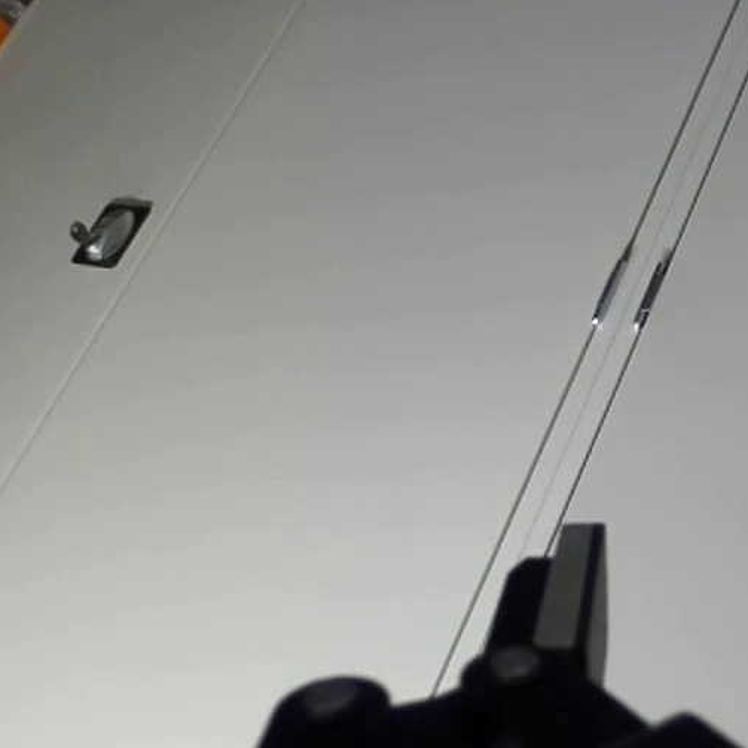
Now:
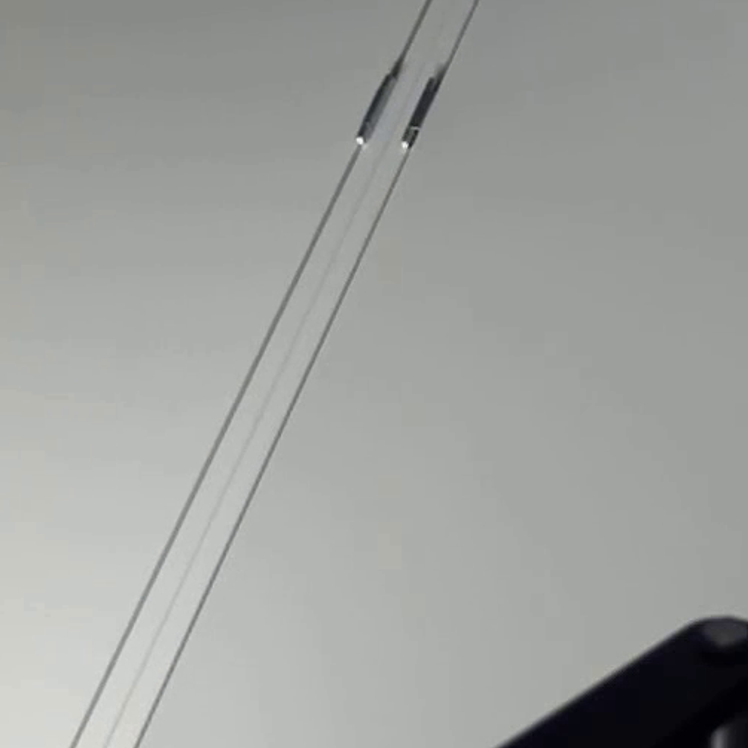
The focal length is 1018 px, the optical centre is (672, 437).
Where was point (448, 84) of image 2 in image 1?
[674, 269]
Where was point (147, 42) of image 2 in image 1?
[409, 227]
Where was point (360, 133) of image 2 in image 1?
[596, 314]
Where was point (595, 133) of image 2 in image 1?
out of view
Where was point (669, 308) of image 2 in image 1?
out of view
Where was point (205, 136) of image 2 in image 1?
[459, 314]
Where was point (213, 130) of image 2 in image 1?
[465, 308]
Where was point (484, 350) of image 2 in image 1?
[712, 528]
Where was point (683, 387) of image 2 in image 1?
out of view
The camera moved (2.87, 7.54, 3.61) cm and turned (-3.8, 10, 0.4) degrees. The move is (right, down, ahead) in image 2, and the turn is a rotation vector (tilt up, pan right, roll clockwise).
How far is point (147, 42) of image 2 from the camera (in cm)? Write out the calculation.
Match in image 1: (409, 227)
Lens distortion: small
Corrected for the turn = (409, 227) rotated by (3.8, -10, -0.4) degrees = (200, 142)
Parallax in y = 142 - 42 = 100 px
Pixels from centre = 142 - 437 = -295 px
Depth = (focal length · move down - pixels from centre · move ahead) / parallax = (1018 · 7.54 - (-295) · 3.61) / 100 = (7675.72 - (-1064.95)) / 100 = 8740.67 / 100 = 87.4 cm
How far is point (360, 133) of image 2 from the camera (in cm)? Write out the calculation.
Match in image 1: (596, 314)
Lens distortion: small
Corrected for the turn = (596, 314) rotated by (3.8, -10, -0.4) degrees = (410, 241)
Parallax in y = 241 - 133 = 108 px
Pixels from centre = 241 - 437 = -196 px
Depth = (focal length · move down - pixels from centre · move ahead) / parallax = (1018 · 7.54 - (-196) · 3.61) / 108 = (7675.72 - (-707.56)) / 108 = 8383.28 / 108 = 77.6 cm
